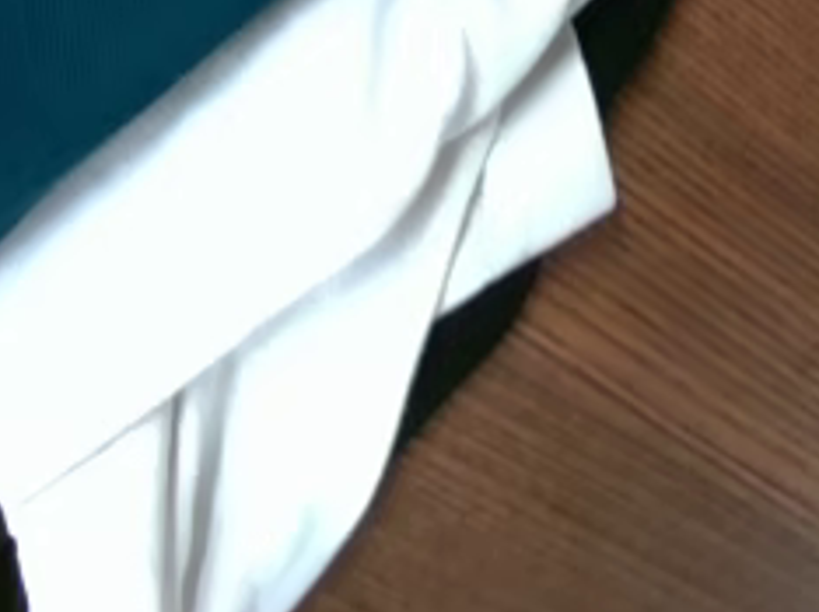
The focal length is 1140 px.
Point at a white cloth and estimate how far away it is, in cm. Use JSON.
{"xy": [162, 365], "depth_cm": 16.7}
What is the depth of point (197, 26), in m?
0.156
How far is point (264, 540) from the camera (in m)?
0.184
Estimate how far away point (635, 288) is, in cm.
20.9
